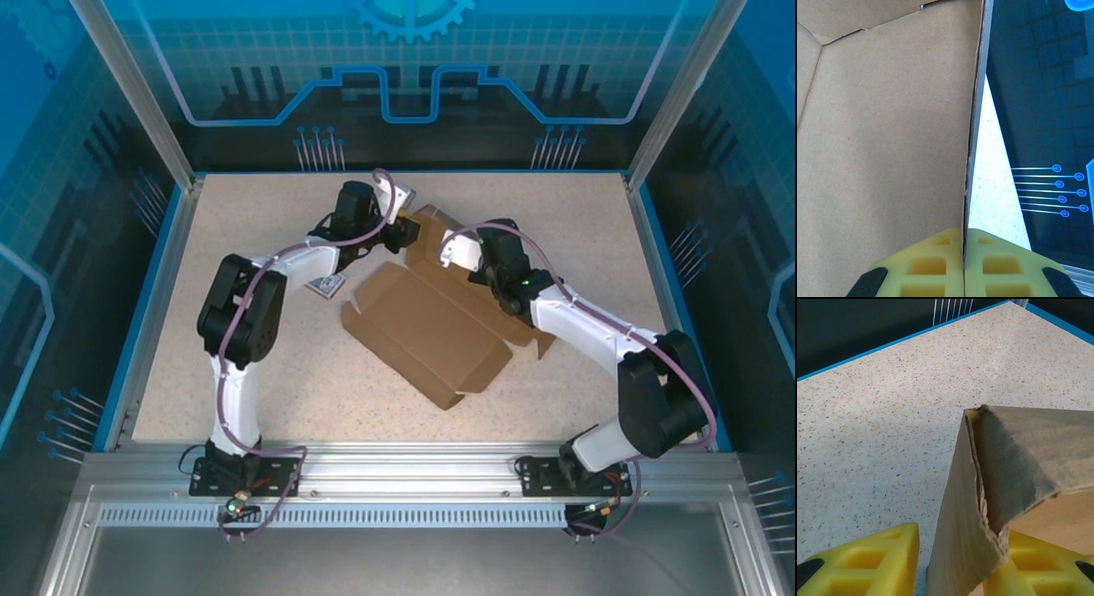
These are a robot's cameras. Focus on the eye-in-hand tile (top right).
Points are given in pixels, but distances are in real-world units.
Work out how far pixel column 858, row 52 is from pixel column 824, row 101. 4.6 cm
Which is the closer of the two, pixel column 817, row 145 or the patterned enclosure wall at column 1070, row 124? pixel column 817, row 145
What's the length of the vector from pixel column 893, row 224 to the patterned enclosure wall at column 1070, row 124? 38.2 cm
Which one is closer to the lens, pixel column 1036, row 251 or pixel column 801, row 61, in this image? pixel column 801, row 61
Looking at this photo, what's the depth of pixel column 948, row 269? 6.3 cm
